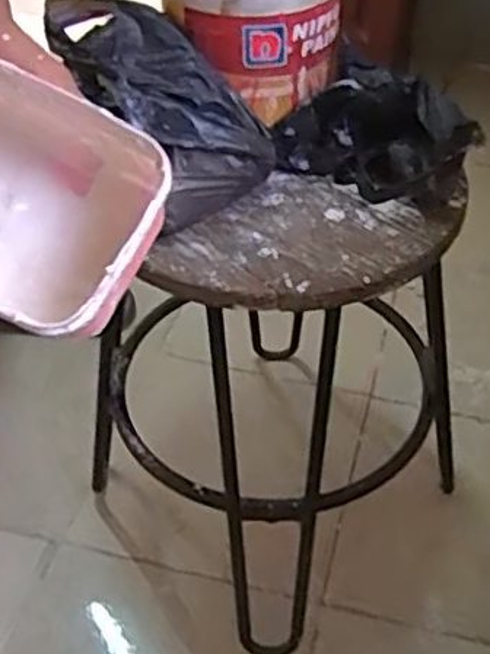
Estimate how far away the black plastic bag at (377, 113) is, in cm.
69.5
